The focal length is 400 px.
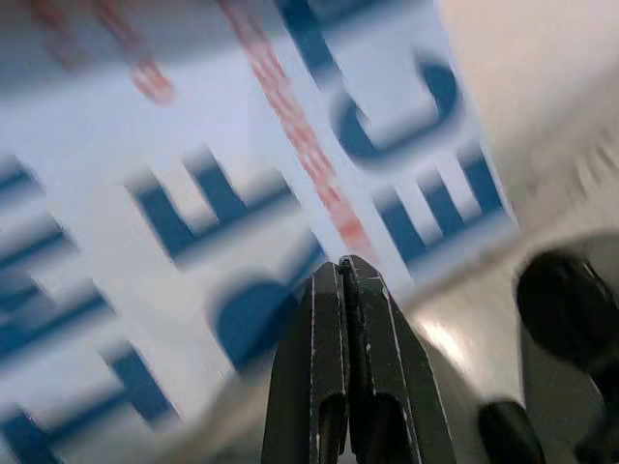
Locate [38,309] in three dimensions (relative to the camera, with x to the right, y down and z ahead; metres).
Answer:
(-0.064, 0.018, 0.091)

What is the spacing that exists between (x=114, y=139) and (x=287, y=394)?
73 mm

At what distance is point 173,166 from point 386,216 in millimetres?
60

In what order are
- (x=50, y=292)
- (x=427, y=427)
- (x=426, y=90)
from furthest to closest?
(x=426, y=90), (x=50, y=292), (x=427, y=427)

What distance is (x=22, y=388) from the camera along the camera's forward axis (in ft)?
0.298

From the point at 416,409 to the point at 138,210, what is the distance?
74 millimetres

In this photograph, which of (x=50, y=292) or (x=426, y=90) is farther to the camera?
(x=426, y=90)

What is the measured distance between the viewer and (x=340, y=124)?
0.357 ft

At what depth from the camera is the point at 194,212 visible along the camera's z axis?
9.7 cm

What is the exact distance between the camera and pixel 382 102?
110 millimetres

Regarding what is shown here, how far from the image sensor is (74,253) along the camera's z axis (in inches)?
3.59

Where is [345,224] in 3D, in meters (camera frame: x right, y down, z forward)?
(0.009, -0.002, 0.110)

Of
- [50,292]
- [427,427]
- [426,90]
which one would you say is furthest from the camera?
[426,90]

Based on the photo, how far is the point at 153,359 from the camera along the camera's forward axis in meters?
0.097

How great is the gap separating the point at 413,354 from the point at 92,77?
0.306 ft

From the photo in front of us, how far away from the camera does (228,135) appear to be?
10.2cm

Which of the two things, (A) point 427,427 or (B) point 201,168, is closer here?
(A) point 427,427

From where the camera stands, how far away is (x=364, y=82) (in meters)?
0.108

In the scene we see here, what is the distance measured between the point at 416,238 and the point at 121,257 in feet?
0.261

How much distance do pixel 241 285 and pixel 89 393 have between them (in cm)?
4.3

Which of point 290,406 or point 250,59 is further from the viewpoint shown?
point 250,59

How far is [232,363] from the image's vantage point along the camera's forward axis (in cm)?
10.1

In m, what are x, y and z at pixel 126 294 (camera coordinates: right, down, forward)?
(-0.044, 0.015, 0.094)
